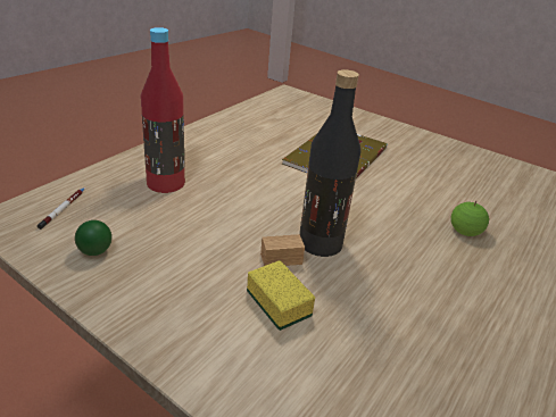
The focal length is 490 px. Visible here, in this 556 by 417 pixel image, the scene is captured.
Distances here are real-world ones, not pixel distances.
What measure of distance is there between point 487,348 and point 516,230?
0.33 metres

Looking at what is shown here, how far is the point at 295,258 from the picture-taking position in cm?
79.6

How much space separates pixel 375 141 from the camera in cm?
118.2

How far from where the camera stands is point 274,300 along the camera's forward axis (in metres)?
0.68

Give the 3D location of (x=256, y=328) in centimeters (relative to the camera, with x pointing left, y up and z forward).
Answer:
(3.0, -16.6, 68.7)

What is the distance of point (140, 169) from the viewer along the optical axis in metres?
1.01

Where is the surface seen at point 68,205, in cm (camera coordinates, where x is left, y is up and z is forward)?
(38.0, 0.6, 88.0)

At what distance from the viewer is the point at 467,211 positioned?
2.889 feet

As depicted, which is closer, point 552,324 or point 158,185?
point 552,324

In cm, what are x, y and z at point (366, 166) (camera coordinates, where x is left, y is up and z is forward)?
(-19.3, 9.2, 108.7)

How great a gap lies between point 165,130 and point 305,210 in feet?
0.96

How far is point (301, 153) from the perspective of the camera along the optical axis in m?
1.10

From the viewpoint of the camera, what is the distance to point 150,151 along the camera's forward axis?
899mm

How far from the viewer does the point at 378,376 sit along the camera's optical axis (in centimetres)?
64.2

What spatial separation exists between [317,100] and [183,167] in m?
0.59

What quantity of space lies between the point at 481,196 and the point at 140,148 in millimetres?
734

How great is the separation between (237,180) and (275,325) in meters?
0.39

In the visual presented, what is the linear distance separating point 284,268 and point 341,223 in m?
0.13

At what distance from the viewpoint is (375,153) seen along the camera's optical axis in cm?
112.8

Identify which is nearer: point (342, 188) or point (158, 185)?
point (342, 188)
